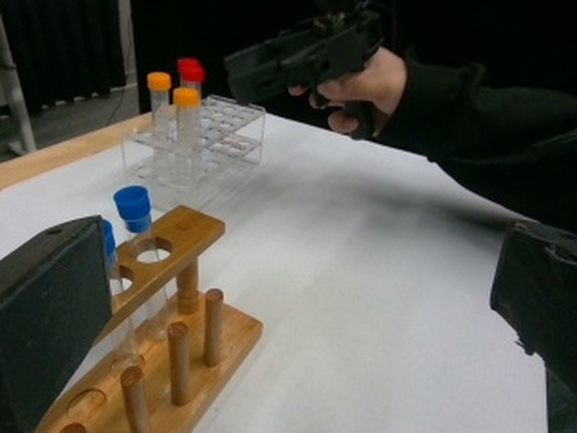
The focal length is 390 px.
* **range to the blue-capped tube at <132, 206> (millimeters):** 181
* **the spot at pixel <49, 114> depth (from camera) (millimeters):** 2150
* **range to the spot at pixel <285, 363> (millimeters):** 260
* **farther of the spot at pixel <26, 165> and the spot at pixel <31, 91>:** spot at pixel <31, 91>
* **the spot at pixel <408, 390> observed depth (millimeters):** 256
